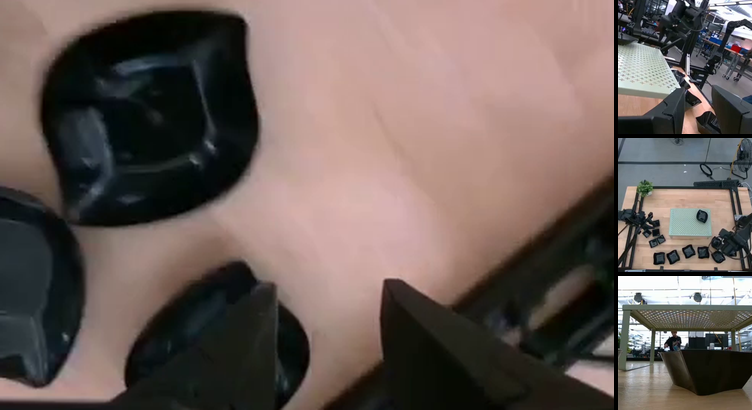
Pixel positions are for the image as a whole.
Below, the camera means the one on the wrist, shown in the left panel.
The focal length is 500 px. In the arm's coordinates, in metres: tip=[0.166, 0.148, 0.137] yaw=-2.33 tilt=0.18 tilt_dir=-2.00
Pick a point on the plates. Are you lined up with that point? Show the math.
Plates: pixel (147, 114)
Where the gripper would land: (252, 170)
Gap right in the image: about -0.044 m
Gap up in the image: about 0.029 m
Image right, in the arm's axes = (cos(yaw), sin(yaw)) = (cos(-2.33), sin(-2.33)) = (-0.688, -0.725)
Image up, in the arm's axes = (-sin(yaw), cos(yaw)) = (0.725, -0.688)
Move = gap right * image right + gap up * image up = -0.044 * (-0.688, -0.725) + 0.029 * (0.725, -0.688) = (0.051, 0.012) m
Goal = tip + move = (0.166, 0.148) + (0.051, 0.012) = (0.217, 0.160) m
Length of the move = sqrt(0.051^2 + 0.012^2) = 0.052 m
Lined up (within 0.02 m)? 0.052 >= 0.02, so no
